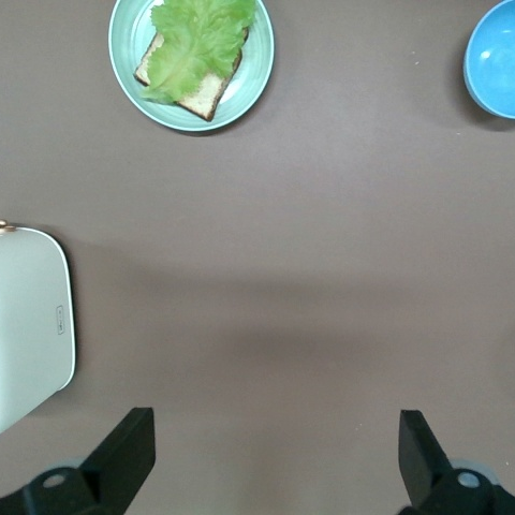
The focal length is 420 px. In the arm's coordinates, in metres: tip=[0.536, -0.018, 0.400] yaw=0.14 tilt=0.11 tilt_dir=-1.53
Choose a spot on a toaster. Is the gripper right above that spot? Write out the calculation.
Toaster: at (16, 329)
Going straight down, the gripper lands at: (300, 249)
Error right in the picture ≈ -0.316 m
Error up in the picture ≈ -0.066 m
Picture right, in the arm's axes = (cos(yaw), sin(yaw)) = (cos(0.14), sin(0.14)) = (0.990, 0.140)
Picture up, in the arm's axes = (-sin(yaw), cos(yaw)) = (-0.140, 0.990)
Move = error right × picture right + error up × picture up = -0.316 × (0.990, 0.140) + (-0.066) × (-0.140, 0.990) = (-0.304, -0.110) m
Target = tip + move = (0.536, -0.018) + (-0.304, -0.110) = (0.232, -0.128) m
Length of the move = √((-0.304)² + (-0.110)²) = 0.323 m
Lined up (within 0.02 m)? 0.323 ≥ 0.02, so no
